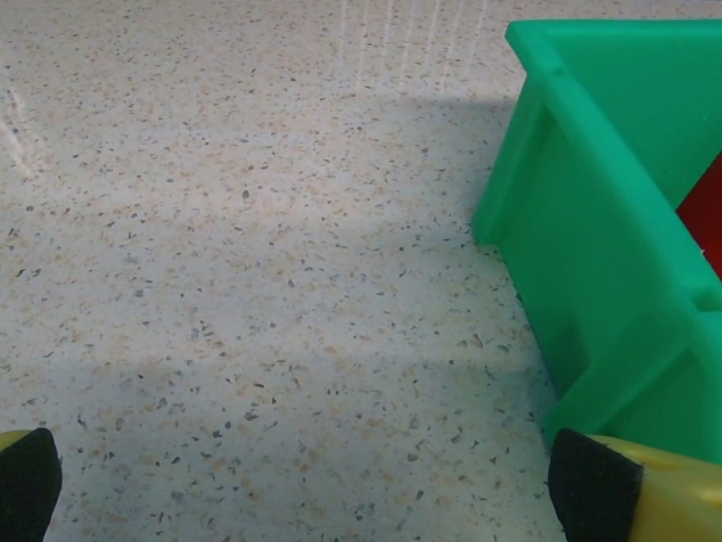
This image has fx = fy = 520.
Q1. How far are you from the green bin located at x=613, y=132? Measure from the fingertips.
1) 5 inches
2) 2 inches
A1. 1)

